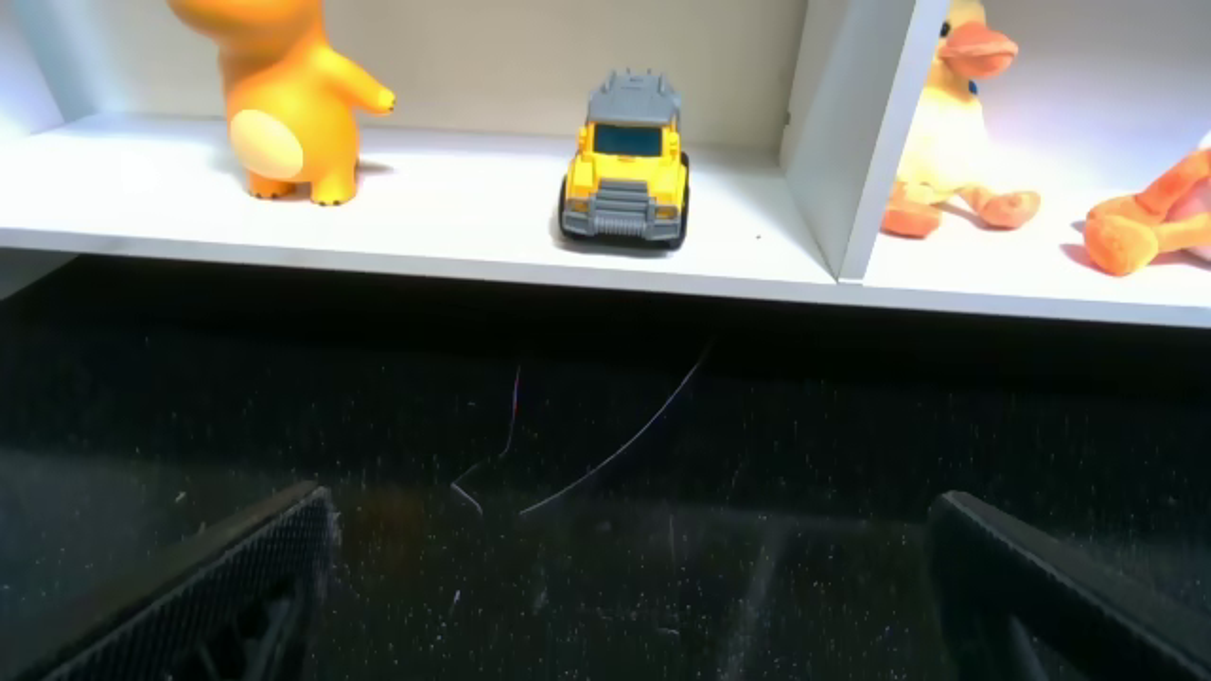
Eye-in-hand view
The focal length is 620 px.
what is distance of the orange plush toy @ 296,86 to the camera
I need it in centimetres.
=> around 31 centimetres
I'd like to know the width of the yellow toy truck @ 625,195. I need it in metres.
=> around 0.05 metres
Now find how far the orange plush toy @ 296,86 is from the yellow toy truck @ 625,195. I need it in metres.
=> around 0.18 metres
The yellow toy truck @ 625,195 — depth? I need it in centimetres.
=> around 28 centimetres
